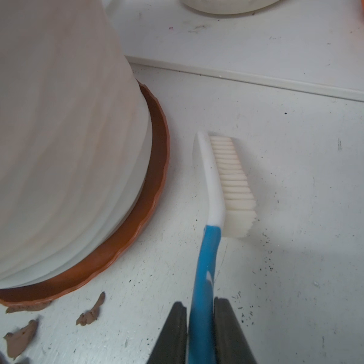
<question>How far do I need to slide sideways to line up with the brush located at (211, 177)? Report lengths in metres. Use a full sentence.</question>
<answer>In the left-right direction, the brush located at (211, 177) is displaced from the claw by 0.015 m to the right.</answer>
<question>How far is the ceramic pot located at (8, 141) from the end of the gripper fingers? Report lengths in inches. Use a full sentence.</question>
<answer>The ceramic pot located at (8, 141) is located 3.9 in from the end effector's fingertips.</answer>
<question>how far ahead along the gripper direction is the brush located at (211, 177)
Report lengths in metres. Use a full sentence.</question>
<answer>In the pointing direction, the distance still to close between the jaws and the brush located at (211, 177) is 0.065 m.</answer>
